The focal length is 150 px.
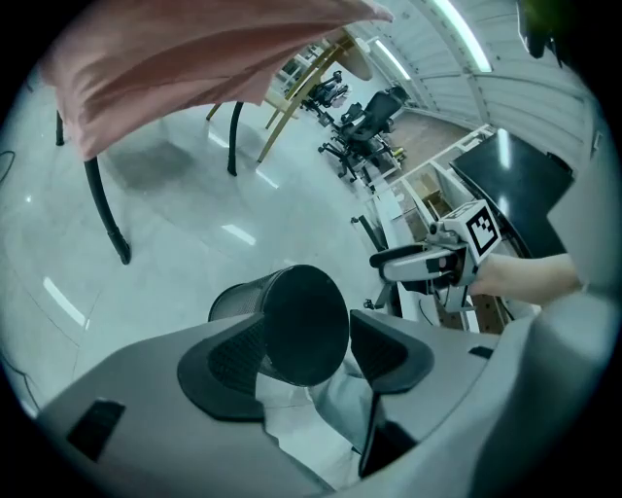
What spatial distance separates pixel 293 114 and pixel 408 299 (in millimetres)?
1515

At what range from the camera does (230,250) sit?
0.433 m

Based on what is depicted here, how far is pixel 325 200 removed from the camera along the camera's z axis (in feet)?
3.454

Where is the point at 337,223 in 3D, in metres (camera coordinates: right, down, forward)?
(0.205, -0.156, 1.033)

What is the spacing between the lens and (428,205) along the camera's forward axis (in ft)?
4.420

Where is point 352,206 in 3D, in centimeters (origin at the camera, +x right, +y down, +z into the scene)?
(43.9, -39.0, 143.3)

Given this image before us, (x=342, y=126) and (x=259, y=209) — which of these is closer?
(x=259, y=209)

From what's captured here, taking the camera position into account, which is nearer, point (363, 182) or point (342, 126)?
point (342, 126)

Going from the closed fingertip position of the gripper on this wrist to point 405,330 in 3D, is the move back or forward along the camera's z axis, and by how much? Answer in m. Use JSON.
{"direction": "back", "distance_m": 0.055}

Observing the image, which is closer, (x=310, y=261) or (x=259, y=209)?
(x=259, y=209)

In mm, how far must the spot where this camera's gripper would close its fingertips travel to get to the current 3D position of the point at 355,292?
785

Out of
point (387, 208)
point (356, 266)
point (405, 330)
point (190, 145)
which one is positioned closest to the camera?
point (405, 330)

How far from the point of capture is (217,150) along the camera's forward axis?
0.539 m

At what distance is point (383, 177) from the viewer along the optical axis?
281.4 centimetres

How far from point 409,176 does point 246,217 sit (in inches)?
77.56

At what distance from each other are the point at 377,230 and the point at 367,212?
0.292m

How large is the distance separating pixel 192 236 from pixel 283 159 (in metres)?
0.799

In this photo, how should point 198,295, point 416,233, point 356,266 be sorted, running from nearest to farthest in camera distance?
point 198,295, point 356,266, point 416,233

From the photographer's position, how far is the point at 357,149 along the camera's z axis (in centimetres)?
142.7

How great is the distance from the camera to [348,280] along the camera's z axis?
2.687 ft

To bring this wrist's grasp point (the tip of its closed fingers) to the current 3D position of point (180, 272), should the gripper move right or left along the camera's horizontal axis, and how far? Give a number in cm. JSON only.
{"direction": "left", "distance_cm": 34.2}

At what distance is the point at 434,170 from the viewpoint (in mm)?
1283

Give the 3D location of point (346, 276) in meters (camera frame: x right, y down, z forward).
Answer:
(0.215, 0.185, 0.820)

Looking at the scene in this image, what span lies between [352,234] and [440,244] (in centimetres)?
96.3

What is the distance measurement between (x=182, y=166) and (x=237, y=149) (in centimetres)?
33.3

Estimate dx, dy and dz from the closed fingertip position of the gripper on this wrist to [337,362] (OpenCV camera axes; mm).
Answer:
(39, 140, 90)

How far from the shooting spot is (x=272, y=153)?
84.9 cm
